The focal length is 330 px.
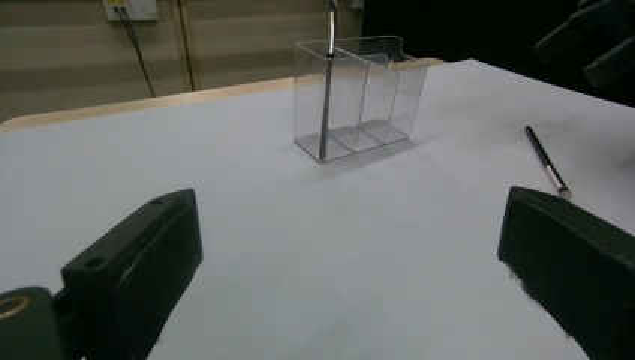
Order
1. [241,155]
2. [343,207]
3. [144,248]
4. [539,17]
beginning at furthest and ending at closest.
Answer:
[539,17]
[241,155]
[343,207]
[144,248]

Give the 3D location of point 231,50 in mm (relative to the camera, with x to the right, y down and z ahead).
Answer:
(-398, -595, 1488)

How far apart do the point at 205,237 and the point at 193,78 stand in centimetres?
140.0

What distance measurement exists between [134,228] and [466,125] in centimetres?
42.7

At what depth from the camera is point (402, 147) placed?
359 mm

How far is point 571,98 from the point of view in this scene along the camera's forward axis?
52.7 centimetres

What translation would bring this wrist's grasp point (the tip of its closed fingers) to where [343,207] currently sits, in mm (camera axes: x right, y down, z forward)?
(11, 15, 155)

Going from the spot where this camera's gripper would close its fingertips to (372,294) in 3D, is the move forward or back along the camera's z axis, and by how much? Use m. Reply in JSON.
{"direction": "forward", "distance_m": 0.088}

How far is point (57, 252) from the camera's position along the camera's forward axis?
21.2 cm

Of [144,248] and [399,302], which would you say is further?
[399,302]

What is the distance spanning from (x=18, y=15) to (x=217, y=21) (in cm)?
65.3

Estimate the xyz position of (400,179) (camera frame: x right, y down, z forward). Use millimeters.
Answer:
(78, -1, 307)

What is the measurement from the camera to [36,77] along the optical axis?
1.118m

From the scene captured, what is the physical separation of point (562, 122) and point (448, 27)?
3.322ft

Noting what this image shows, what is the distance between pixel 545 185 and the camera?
12.42 inches

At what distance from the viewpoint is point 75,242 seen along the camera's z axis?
221mm

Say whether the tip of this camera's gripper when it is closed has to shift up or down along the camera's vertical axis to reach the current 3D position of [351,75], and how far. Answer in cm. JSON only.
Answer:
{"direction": "up", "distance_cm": 9.7}

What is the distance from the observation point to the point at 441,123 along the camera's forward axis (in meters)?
0.417

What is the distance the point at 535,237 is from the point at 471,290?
0.149m

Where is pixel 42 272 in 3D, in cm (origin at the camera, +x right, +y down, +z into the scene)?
(-17.1, 5.7, 20.0)

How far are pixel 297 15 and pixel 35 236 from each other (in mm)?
1614

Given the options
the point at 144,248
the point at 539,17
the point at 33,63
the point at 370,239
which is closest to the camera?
the point at 144,248

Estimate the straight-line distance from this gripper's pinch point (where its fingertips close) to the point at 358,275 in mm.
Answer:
115

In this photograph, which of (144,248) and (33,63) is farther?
(33,63)

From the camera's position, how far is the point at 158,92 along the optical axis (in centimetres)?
138.1

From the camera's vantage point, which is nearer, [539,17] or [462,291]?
[462,291]

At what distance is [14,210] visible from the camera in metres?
0.241
